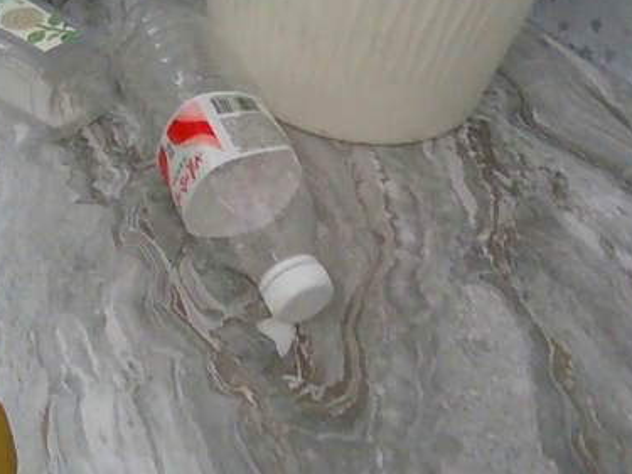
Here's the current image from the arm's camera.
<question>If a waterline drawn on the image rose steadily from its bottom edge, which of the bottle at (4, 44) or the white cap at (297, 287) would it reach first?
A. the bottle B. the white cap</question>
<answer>B.</answer>
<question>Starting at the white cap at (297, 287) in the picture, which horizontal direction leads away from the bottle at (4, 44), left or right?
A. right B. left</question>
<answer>A.</answer>
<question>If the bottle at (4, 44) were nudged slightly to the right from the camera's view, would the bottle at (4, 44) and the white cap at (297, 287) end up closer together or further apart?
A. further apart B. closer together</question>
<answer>B.</answer>
